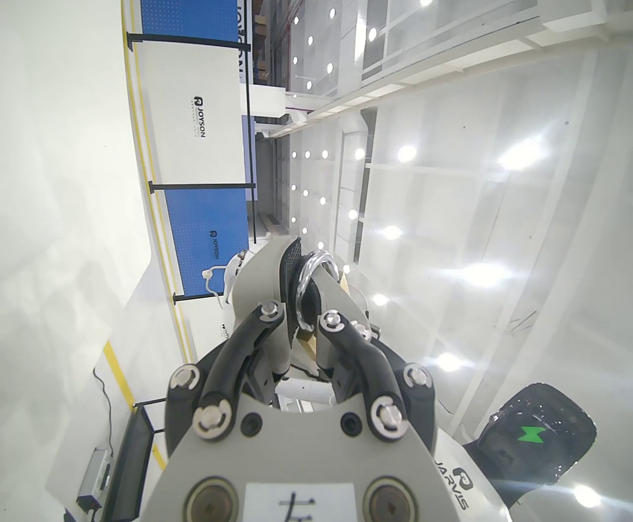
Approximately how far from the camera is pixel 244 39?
7.405 ft

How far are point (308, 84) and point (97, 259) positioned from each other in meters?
11.27

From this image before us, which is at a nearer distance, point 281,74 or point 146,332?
point 146,332

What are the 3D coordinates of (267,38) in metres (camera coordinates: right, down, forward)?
(-1.787, -9.981, 10.043)

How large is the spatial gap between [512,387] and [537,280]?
2319 mm

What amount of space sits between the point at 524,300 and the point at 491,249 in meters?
1.12

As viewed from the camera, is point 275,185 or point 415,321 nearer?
point 415,321

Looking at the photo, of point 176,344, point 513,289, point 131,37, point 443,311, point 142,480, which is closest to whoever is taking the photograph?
point 142,480

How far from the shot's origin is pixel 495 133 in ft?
13.32

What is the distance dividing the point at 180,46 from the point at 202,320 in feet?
11.27

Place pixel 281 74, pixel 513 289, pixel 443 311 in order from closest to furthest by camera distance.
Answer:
pixel 513 289 < pixel 443 311 < pixel 281 74

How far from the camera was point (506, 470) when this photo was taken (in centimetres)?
40.2

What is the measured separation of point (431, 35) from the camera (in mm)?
4557

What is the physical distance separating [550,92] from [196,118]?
4.93m

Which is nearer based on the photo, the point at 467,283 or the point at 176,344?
the point at 176,344

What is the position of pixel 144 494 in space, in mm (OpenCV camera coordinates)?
(-1338, 1914, 1745)

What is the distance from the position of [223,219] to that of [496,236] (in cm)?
499.6

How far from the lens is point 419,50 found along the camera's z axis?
195.59 inches

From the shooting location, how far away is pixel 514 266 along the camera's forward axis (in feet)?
14.06

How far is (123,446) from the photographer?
1529 millimetres

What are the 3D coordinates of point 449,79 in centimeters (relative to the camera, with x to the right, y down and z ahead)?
(272.0, -348.5, 428.4)

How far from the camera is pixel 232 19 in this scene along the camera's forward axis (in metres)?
2.14

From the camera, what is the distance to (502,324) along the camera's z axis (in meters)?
4.64
